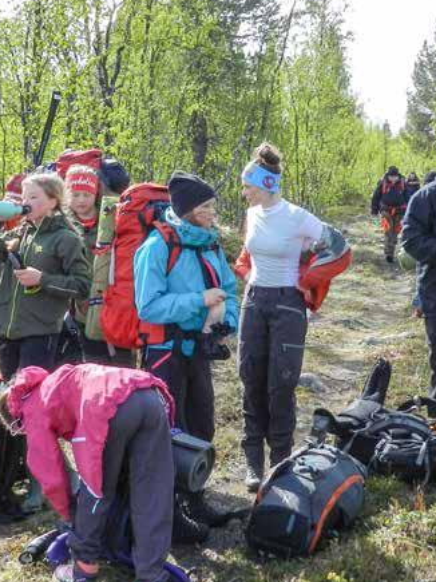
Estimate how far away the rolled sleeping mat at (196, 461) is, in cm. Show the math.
Endpoints: (186, 432), (189, 493)
True size ≈ 36.5 cm
Size in the image = √((189 − 186)² + (493 − 432)²) = 61 px
Focal length ≈ 710 px
Depth = focal length × true size ÷ size in the image = 710 × 36.5 ÷ 61 = 424.8 cm
